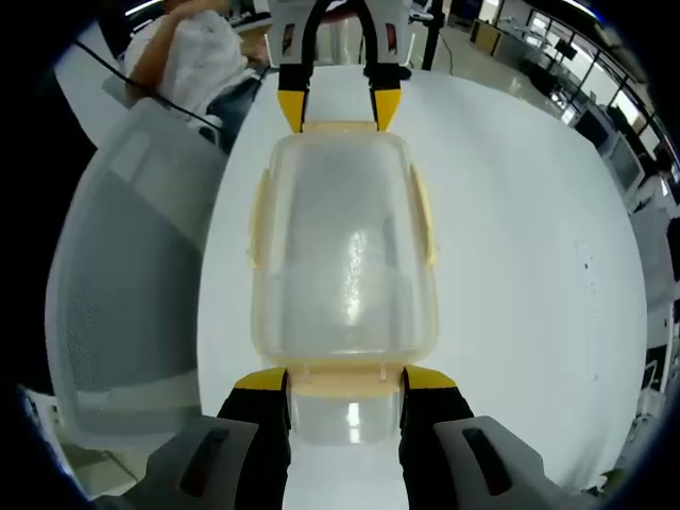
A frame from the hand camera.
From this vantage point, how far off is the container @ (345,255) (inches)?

7.1

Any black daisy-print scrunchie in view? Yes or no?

No

